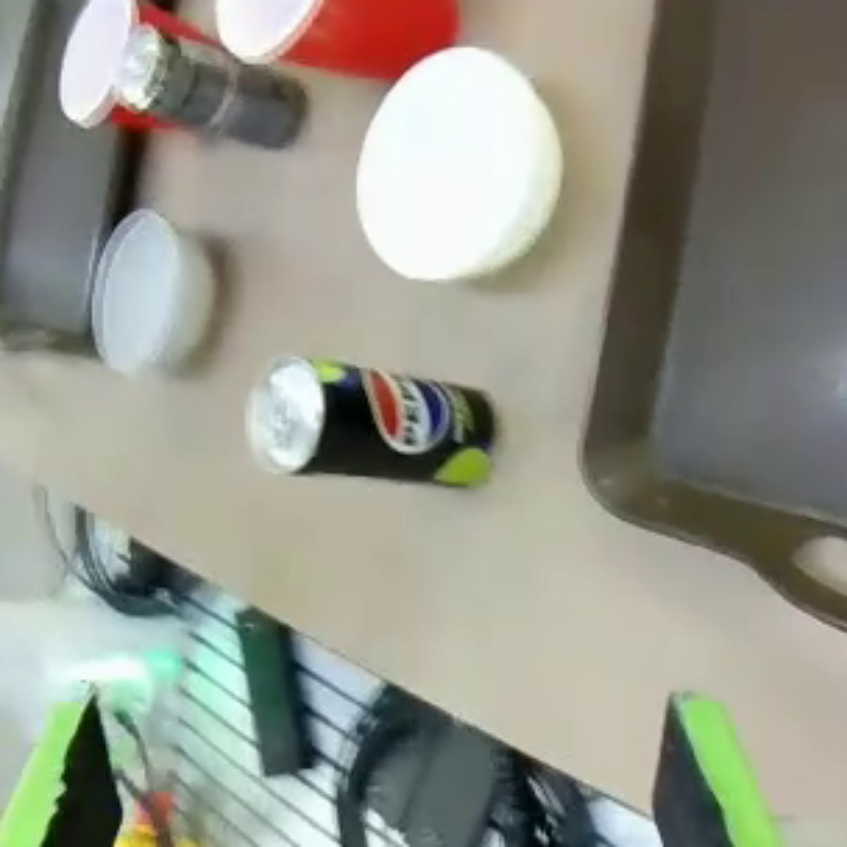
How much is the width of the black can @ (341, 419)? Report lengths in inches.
1.8 inches.
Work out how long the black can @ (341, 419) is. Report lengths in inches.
4.8 inches.
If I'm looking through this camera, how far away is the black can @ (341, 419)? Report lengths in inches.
16.9 inches.
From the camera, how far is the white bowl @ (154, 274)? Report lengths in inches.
27.2 inches.
